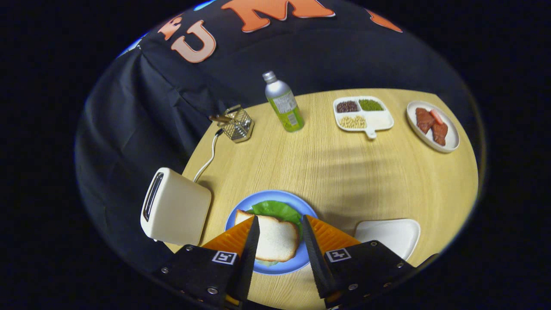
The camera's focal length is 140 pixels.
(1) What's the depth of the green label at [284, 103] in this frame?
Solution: 0.307 m.
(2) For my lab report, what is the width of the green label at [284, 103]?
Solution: 0.059 m.
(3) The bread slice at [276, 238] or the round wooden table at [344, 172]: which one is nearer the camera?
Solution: The bread slice.
